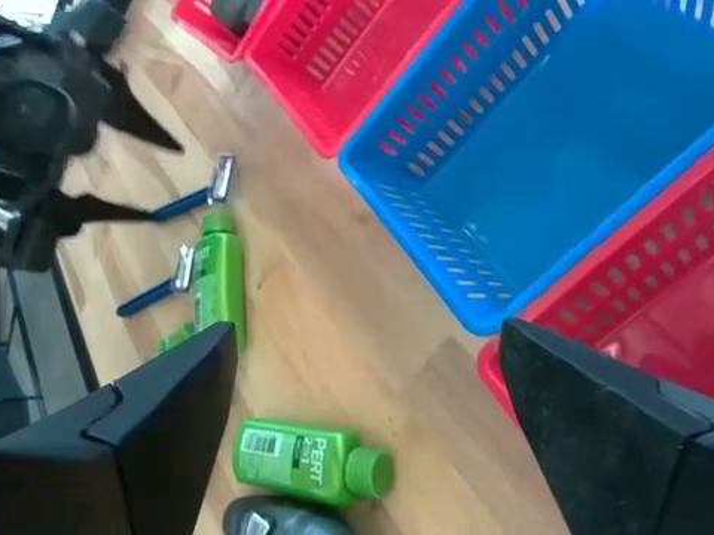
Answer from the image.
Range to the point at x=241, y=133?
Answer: 14.6 inches
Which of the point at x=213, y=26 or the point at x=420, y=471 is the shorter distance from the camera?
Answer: the point at x=420, y=471
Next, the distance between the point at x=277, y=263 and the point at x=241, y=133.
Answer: 4.7 inches
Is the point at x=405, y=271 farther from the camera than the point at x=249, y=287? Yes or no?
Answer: no
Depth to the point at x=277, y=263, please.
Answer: 12.7 inches
